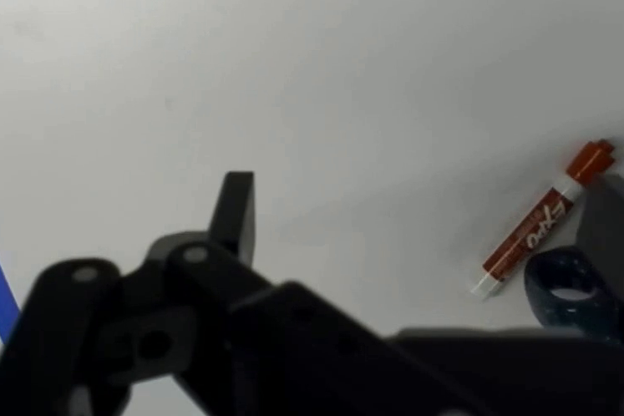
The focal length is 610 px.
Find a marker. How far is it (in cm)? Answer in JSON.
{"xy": [526, 234], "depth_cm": 37.1}
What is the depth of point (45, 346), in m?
0.091
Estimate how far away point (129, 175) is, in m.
0.412
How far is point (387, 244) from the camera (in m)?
0.395
